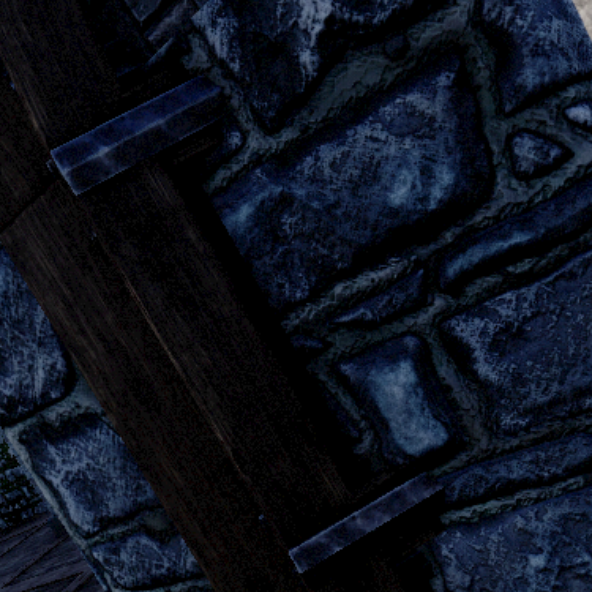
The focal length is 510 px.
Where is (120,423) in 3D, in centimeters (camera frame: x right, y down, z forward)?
(-59, 44, 177)

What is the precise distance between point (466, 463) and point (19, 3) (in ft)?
5.26

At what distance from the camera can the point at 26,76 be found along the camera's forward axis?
134 cm

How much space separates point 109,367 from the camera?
172cm

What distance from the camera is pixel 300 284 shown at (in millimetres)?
1354

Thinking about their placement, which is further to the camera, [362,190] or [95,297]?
[95,297]

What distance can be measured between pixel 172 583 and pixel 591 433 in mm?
1584

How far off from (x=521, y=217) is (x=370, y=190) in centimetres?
35

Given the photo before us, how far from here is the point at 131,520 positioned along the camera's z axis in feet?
6.24

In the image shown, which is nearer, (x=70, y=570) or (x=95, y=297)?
(x=95, y=297)

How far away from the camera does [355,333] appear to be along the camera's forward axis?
1316 mm

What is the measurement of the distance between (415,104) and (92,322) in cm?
121

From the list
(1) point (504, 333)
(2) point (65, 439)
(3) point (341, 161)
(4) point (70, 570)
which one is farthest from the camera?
(4) point (70, 570)

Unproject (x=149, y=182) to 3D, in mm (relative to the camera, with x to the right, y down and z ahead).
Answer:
(-364, -284, 1336)

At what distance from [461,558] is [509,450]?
1.22ft

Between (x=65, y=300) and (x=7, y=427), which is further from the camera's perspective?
(x=7, y=427)

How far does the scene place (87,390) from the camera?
1.82 metres

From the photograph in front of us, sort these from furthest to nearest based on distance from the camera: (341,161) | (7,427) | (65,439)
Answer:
(7,427)
(65,439)
(341,161)

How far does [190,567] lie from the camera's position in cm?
183

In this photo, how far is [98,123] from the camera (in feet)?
4.39

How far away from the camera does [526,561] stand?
1.25 metres

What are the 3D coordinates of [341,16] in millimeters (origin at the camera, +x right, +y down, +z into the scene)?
(108, -616, 1148)

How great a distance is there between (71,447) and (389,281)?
55.4 inches
